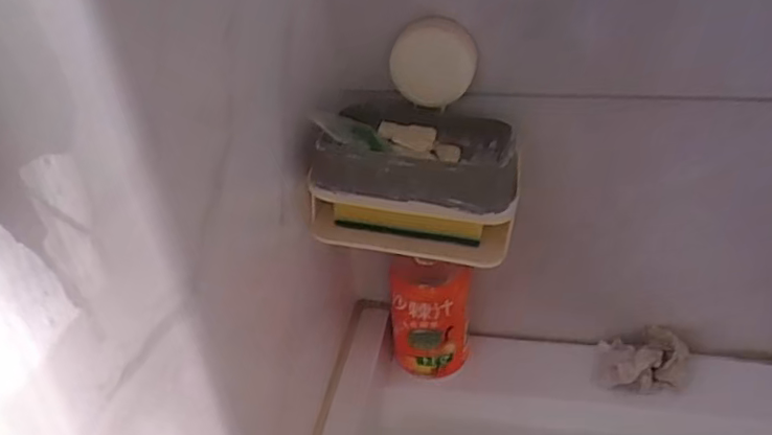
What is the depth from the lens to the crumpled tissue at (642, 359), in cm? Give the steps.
Opposite edges: (597, 359), (689, 359)
Real size across the view ≈ 7.3 cm
Size in the image = 689 - 597 = 92 px
Focal length ≈ 660 px
Depth = focal length * real size / size in the image = 660 * 7.3 / 92 = 52.4 cm
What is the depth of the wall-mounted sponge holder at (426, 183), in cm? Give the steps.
Opposite edges: (307, 179), (520, 179)
Real size across the view ≈ 13.9 cm
Size in the image = 520 - 307 = 213 px
Depth = focal length * real size / size in the image = 660 * 13.9 / 213 = 43.1 cm
